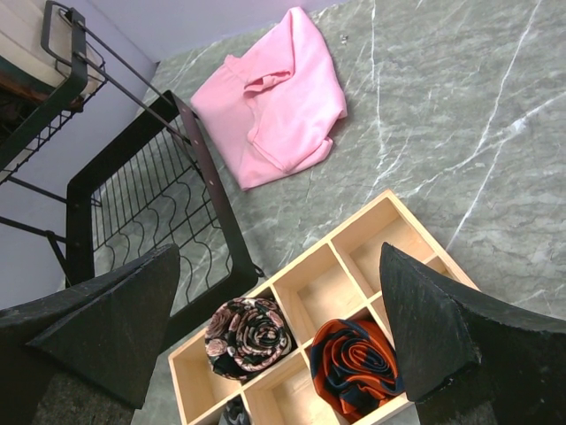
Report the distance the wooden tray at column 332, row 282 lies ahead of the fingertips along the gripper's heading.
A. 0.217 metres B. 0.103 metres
B
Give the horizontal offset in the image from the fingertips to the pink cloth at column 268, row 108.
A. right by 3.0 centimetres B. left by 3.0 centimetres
B
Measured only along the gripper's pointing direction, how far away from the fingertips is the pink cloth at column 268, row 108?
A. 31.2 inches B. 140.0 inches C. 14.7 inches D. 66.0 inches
C
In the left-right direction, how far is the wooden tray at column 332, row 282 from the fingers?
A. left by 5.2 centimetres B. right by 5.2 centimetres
B
